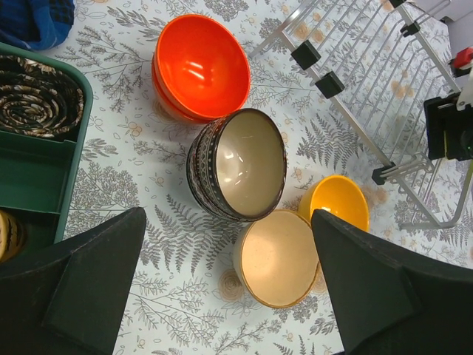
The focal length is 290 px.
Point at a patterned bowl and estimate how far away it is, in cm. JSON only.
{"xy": [237, 164], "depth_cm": 34.1}
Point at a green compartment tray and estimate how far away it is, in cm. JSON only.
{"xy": [38, 166], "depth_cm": 28.8}
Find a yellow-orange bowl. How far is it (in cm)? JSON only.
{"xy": [335, 194], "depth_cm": 42.3}
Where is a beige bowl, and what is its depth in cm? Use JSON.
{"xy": [275, 253], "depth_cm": 38.6}
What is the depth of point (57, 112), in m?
0.259
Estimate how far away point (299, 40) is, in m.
0.487
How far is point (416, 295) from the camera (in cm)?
6.7
